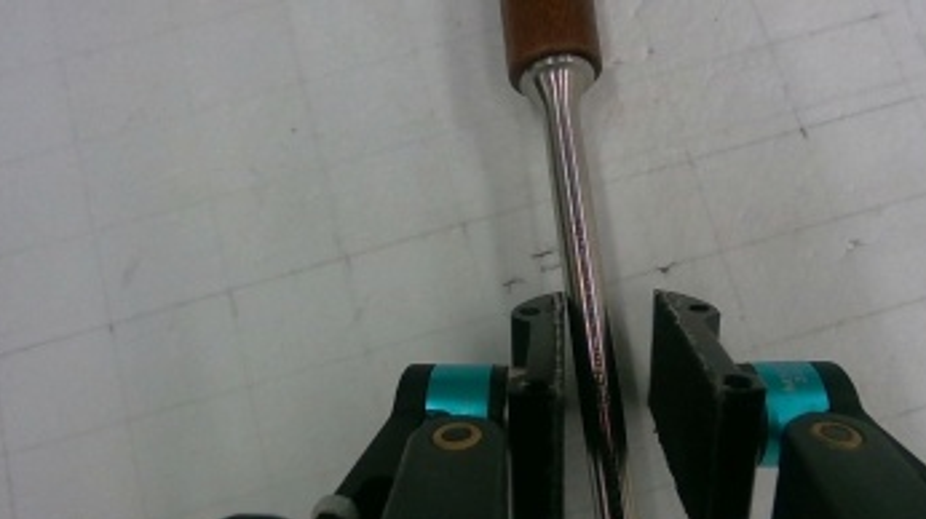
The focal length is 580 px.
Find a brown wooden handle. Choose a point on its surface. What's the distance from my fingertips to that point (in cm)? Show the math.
Where the fingertips would meet: pixel (594, 354), depth ≈ 11.2 cm
Brown wooden handle: pixel (547, 30), depth ≈ 10.0 cm
Ahead = object depth − fingertip depth = 10.0 − 11.2 = -1.2 cm
Right of the fingertips ≈ -0.9 cm
Down from the fingertips ≈ -5.6 cm
Distance = √(ahead² + right² + down²) = √((-1.2)² + (-0.9)² + (-5.6)²) = 5.8 cm
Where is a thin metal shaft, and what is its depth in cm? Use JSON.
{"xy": [558, 78], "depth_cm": 10.1}
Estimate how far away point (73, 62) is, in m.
0.122
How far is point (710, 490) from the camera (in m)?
0.072
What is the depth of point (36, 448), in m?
0.111
